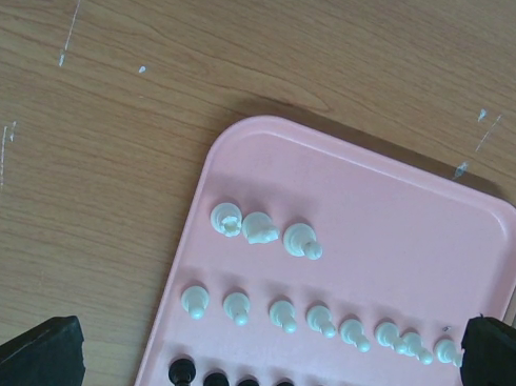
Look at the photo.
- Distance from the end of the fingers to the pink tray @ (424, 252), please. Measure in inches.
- The distance from the fingertips to the pink tray @ (424, 252) is 7.9 inches.
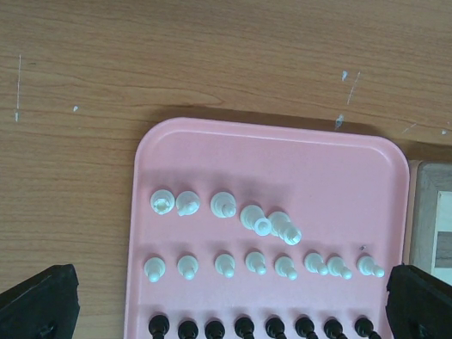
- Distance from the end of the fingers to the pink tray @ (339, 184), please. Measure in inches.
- The distance from the fingertips to the pink tray @ (339, 184) is 8.1 inches.
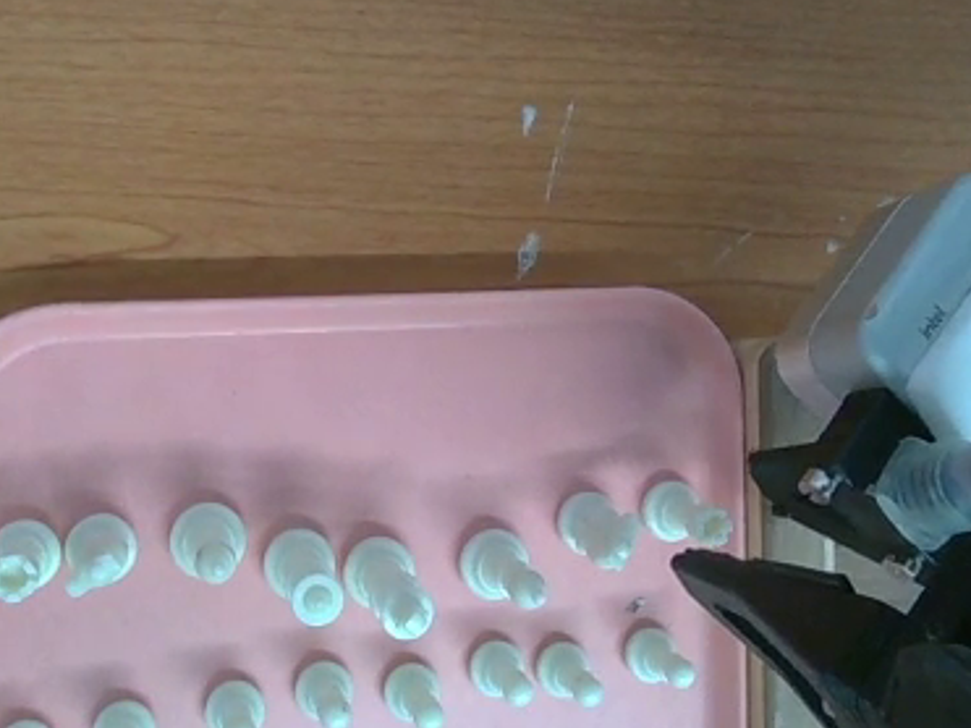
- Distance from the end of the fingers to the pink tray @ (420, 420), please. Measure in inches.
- The distance from the fingertips to the pink tray @ (420, 420) is 7.5 inches.
